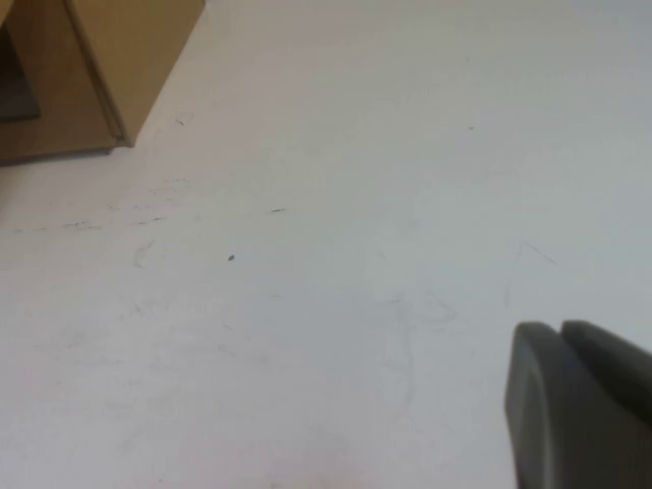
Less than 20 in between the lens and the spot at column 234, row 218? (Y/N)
Y.

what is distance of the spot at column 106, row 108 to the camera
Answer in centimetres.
Looks like 44.7 cm.

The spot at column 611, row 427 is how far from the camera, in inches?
Maybe 3.0 in.

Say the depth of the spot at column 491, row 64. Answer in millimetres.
Its depth is about 482 mm.

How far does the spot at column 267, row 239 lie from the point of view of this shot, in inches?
It's 14.2 in away.

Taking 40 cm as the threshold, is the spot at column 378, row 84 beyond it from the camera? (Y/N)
Y.

